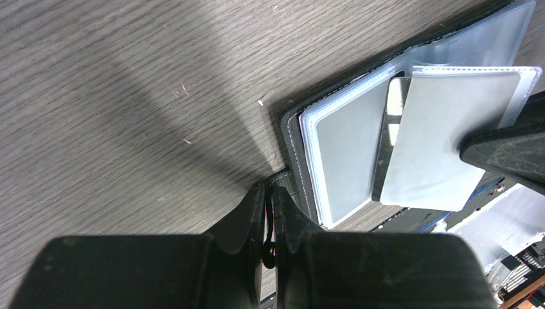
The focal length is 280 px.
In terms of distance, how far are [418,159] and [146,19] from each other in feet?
0.494

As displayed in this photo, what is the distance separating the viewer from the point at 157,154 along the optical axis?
11.3 cm

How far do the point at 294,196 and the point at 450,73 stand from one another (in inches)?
3.97

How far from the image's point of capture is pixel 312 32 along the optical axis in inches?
4.35

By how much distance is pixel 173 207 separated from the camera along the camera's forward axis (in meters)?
0.134

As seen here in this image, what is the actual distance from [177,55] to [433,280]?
3.73 inches

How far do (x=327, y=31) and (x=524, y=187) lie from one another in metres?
0.403

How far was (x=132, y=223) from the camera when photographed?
0.422ft

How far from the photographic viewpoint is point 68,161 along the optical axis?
100 millimetres

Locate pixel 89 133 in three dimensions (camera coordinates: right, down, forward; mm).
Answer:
(-65, -8, 97)

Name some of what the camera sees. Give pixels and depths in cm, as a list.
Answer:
- leather (292, 138): 13.2 cm
- whitish-grey credit card (444, 135): 14.7 cm

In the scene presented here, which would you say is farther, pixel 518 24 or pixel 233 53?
pixel 518 24

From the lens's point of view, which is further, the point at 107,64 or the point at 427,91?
the point at 427,91

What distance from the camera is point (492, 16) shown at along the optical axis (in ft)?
0.455

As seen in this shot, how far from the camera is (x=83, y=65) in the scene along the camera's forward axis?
0.279ft

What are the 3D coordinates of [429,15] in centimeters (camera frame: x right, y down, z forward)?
(7.4, -6.6, 13.0)

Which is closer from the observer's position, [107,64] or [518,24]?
[107,64]

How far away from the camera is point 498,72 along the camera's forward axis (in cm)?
12.1
